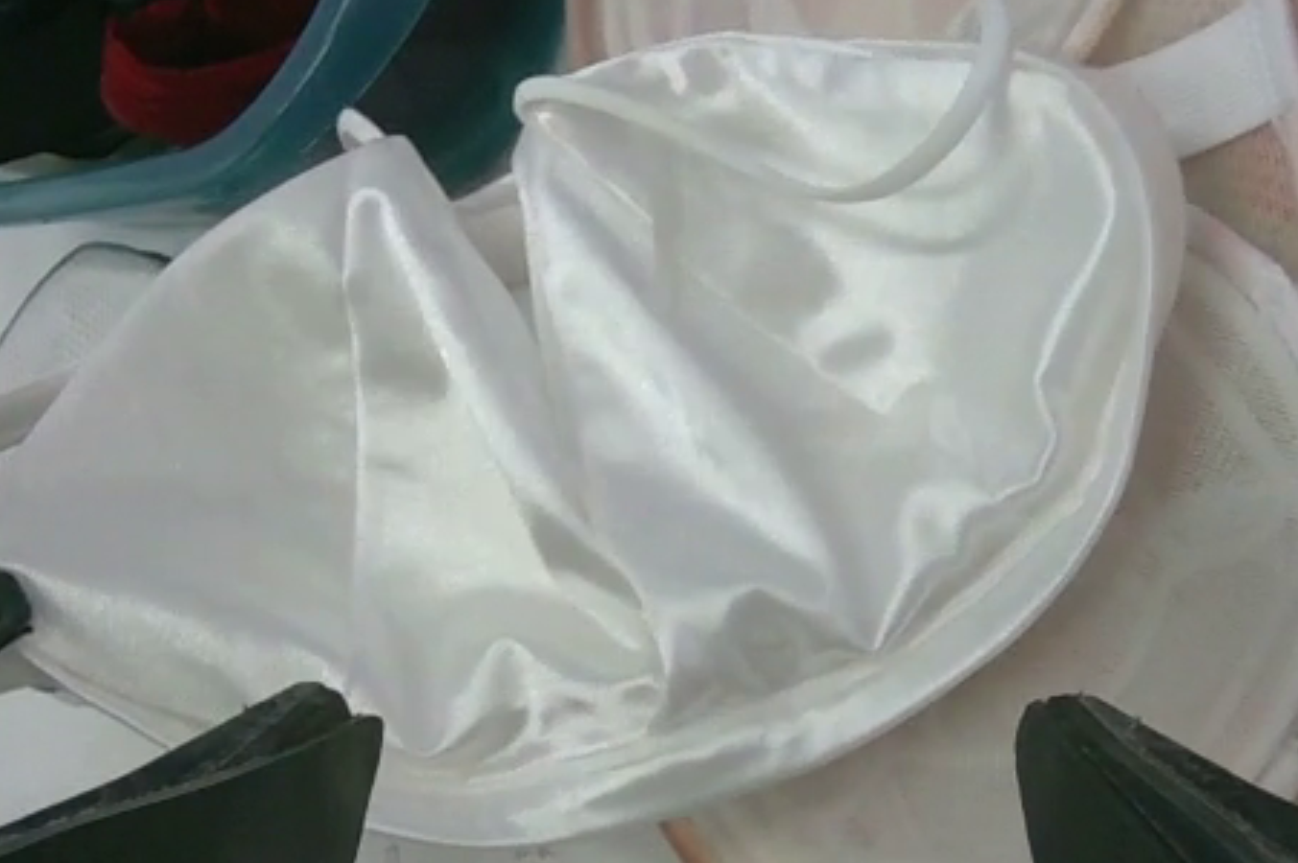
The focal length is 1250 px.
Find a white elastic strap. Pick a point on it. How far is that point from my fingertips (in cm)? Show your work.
Where the fingertips would meet: pixel (687, 715), depth: about 14.9 cm
White elastic strap: pixel (1218, 81), depth: about 22.3 cm
Forward = object depth - fingertip depth = 22.3 - 14.9 = 7.4 cm
Right of the fingertips: about 9.4 cm
Down from the fingertips: about -10.5 cm
Distance = sqrt(forward^2 + right^2 + down^2) = sqrt(7.4^2 + 9.4^2 + (-10.5)^2) = 15.9 cm
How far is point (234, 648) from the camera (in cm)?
23.2
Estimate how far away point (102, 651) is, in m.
0.236
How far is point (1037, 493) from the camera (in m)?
0.204
